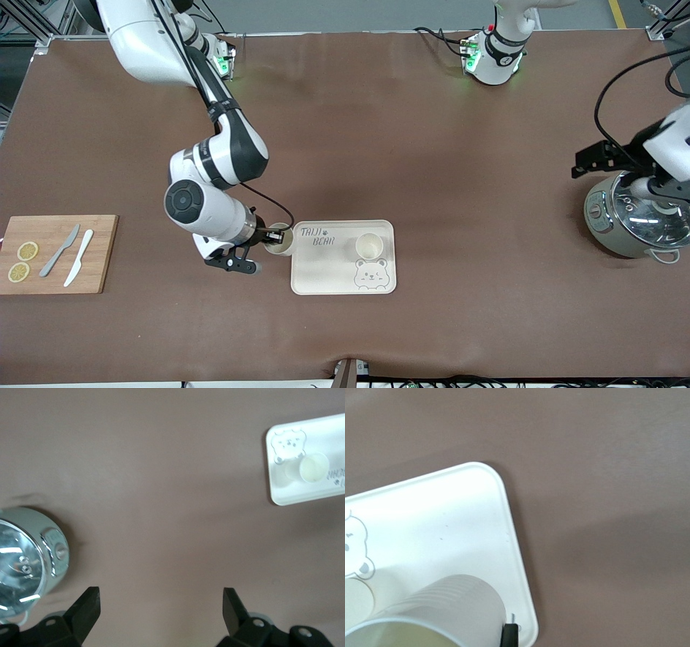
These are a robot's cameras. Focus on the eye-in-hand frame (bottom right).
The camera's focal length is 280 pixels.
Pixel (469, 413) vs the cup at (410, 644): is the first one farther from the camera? Yes.
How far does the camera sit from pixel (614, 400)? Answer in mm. I'd say 281 millimeters.
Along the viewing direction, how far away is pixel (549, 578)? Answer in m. I'd say 0.313 meters.
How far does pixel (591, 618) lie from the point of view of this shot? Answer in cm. It's 30.9 centimeters away.
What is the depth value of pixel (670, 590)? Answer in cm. Around 29.0 centimeters.
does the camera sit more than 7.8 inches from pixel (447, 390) Yes.
